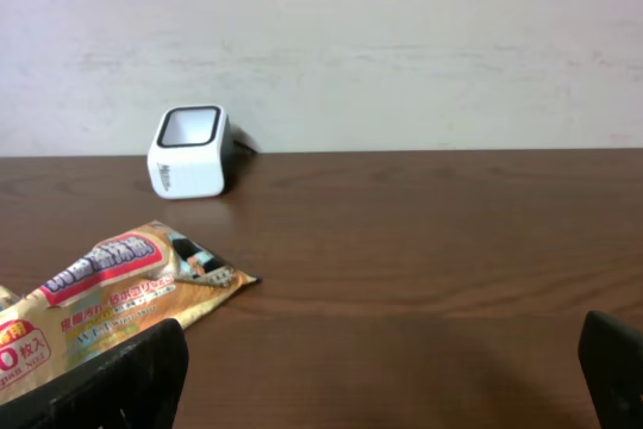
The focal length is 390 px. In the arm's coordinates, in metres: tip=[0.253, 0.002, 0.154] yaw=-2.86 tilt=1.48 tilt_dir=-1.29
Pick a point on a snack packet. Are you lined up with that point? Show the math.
Snack packet: pixel (148, 278)
Spot straight below the gripper: below the image
Gap right in the image ≈ -0.180 m
Gap up in the image ≈ 0.166 m
Image right, in the arm's axes = (cos(yaw), sin(yaw)) = (cos(-2.86), sin(-2.86)) = (-0.961, -0.278)
Image up, in the arm's axes = (-sin(yaw), cos(yaw)) = (0.278, -0.961)
Move = gap right * image right + gap up * image up = -0.180 * (-0.961, -0.278) + 0.166 * (0.278, -0.961) = (0.219, -0.109) m
New position = tip + move = (0.253, 0.002) + (0.219, -0.109) = (0.472, -0.107) m
Length of the move = sqrt(0.219^2 + (-0.109)^2) = 0.245 m
Lined up (within 0.02 m)? 0.245 >= 0.02, so no
